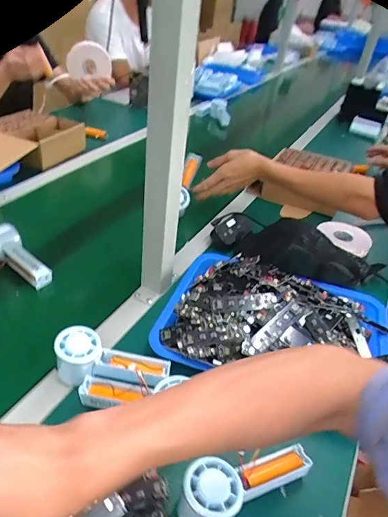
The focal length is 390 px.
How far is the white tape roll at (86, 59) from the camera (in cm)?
120.2
